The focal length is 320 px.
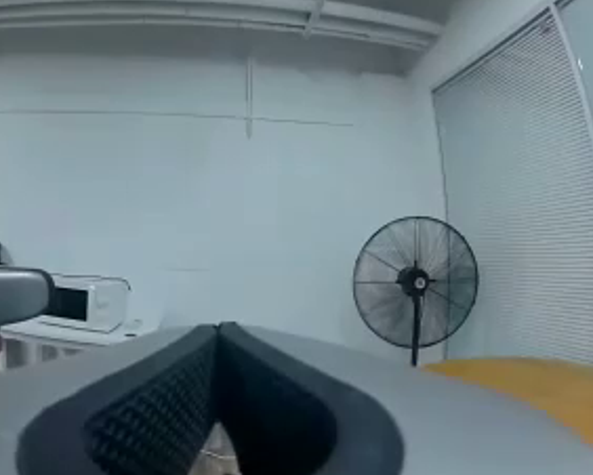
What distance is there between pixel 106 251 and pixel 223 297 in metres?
0.91

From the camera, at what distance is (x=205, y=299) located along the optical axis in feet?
7.23

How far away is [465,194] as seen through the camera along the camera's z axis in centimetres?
217.8

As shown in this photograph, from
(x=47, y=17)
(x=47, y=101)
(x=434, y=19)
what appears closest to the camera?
(x=47, y=17)

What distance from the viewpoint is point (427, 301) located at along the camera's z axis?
84.49 inches

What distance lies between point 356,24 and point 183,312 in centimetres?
244.2

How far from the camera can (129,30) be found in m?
2.01

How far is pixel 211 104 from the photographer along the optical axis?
220.3 centimetres

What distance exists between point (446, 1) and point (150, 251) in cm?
290.4

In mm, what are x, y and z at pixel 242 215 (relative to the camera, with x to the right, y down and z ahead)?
(-379, -154, 2272)

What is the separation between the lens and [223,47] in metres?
2.23

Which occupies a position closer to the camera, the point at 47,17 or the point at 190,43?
the point at 47,17

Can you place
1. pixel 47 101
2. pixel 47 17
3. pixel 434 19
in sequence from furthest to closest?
pixel 434 19, pixel 47 101, pixel 47 17

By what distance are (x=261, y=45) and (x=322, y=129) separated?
880mm

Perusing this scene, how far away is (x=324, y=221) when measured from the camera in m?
2.44

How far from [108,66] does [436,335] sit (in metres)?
3.07

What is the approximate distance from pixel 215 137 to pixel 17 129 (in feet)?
5.32

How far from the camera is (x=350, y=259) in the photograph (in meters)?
2.50

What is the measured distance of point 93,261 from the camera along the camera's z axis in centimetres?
197.4

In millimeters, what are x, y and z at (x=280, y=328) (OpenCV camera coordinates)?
(-101, 666, 2356)

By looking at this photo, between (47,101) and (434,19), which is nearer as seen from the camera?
(47,101)

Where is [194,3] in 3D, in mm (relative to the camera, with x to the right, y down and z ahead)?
(-618, -1553, 1672)
